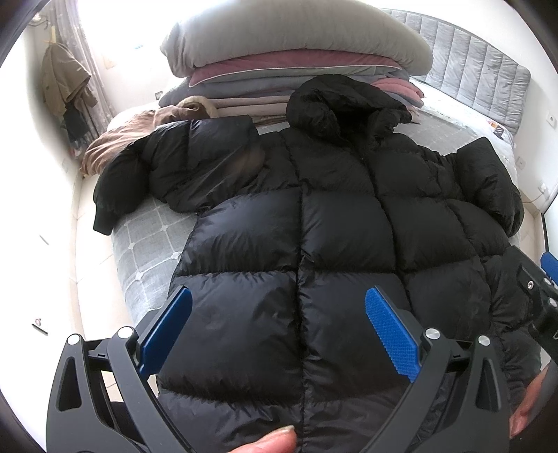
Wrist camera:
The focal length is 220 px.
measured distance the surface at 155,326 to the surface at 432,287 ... 11.5 inches
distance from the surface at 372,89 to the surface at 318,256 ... 20.1 inches
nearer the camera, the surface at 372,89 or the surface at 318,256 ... the surface at 318,256
